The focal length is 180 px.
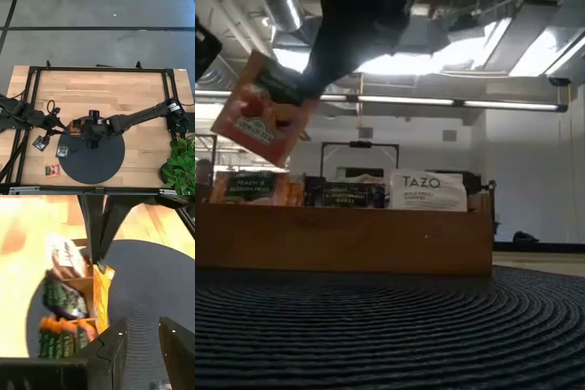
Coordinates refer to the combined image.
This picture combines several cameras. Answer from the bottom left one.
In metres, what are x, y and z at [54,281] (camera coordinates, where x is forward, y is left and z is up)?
(0.262, 0.061, 0.015)

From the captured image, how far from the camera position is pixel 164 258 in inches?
15.27

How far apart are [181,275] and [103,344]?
34.0cm

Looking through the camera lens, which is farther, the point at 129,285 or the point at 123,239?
the point at 123,239

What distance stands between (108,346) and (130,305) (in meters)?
0.25

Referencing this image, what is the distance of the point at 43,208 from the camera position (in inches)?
20.39

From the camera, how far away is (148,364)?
249mm

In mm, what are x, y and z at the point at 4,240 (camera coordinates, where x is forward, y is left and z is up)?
(434, 209, 119)

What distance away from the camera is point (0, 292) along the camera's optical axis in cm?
34.3

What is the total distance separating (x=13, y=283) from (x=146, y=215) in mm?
396

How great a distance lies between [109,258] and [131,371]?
0.24 metres

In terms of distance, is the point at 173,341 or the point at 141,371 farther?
the point at 141,371

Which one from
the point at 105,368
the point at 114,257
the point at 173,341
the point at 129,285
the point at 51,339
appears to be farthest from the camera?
the point at 114,257

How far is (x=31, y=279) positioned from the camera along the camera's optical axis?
36.1cm

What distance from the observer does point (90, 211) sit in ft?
0.51

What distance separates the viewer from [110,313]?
1.002 ft

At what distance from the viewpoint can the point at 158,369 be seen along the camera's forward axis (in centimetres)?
24.4
